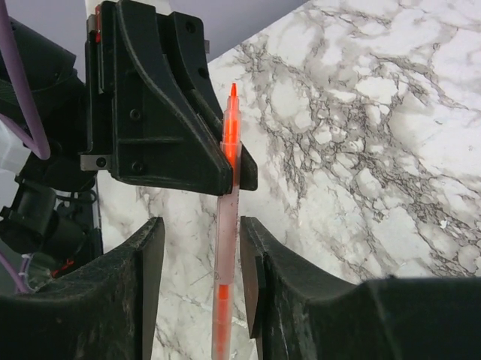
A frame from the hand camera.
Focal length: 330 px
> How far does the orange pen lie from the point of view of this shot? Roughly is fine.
14 cm.
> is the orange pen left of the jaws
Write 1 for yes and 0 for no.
0
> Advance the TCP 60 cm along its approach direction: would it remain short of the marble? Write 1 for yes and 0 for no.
0
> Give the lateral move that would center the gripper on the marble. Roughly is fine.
23 cm to the right.
